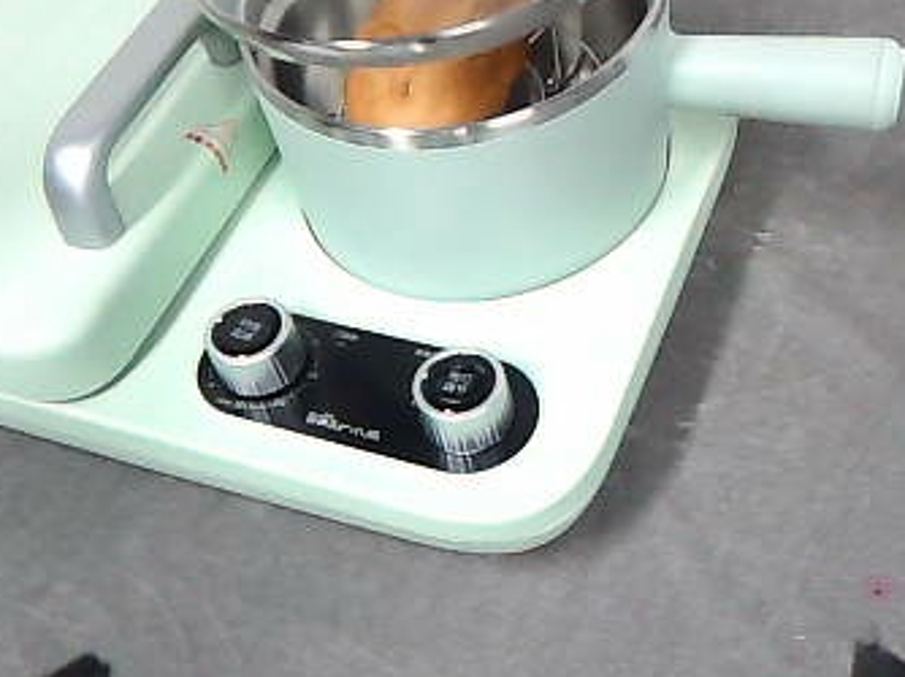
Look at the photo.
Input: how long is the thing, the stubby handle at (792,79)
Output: 7.8 cm
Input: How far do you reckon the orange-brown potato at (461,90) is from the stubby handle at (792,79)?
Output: 11.4 cm
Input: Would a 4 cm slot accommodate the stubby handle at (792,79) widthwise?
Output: Yes
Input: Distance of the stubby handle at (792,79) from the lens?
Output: 42.3 cm
